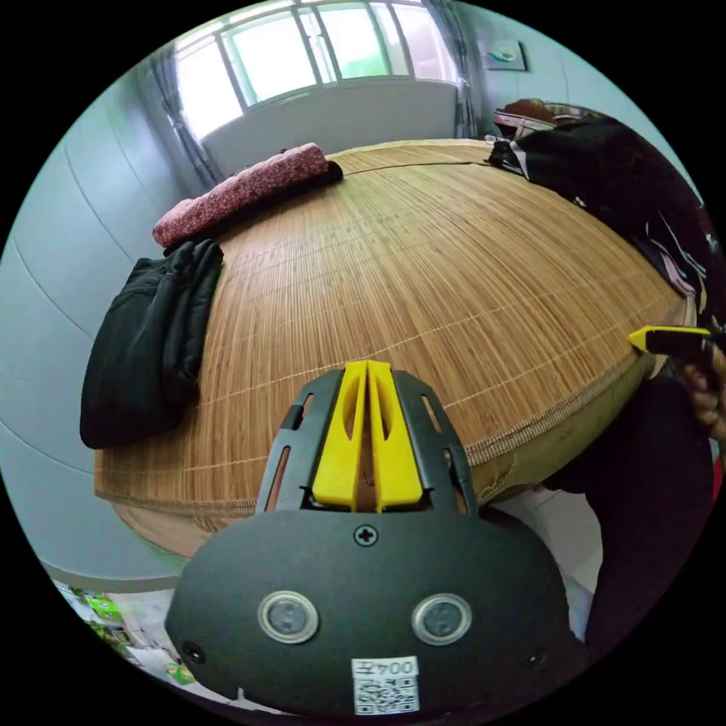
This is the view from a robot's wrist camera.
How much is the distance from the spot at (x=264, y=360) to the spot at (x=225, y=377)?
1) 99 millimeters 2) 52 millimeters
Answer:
2)
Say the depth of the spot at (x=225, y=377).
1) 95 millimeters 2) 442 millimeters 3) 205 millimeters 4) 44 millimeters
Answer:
3)
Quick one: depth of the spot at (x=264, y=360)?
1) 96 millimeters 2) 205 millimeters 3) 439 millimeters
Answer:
2)
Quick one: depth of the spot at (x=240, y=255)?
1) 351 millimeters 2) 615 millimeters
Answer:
1)
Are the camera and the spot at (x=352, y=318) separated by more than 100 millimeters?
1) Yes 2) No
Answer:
1)
